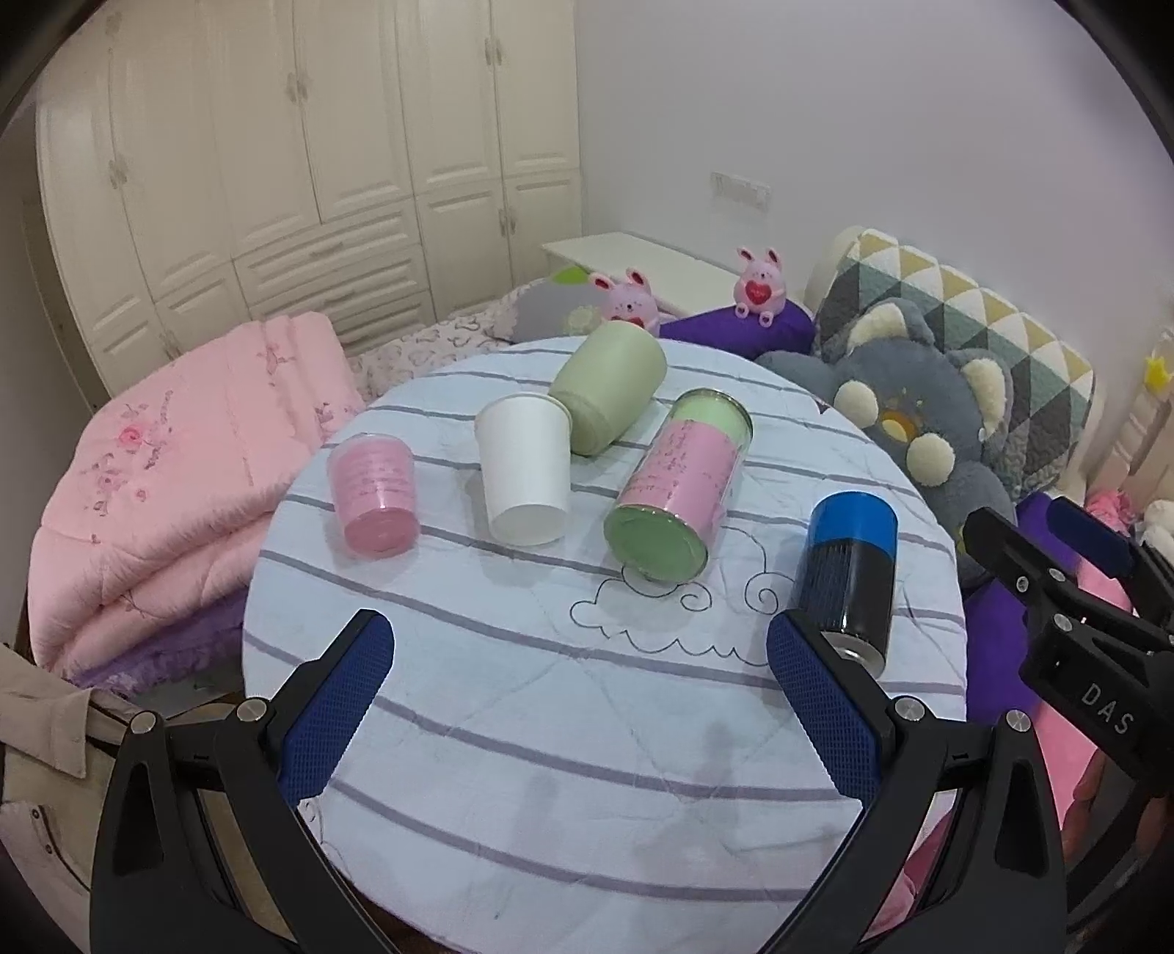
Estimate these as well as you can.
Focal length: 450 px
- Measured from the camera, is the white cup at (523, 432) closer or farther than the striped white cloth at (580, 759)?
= farther
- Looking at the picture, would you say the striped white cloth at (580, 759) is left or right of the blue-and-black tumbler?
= left
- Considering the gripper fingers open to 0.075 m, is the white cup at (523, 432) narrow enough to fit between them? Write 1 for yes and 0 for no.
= 1
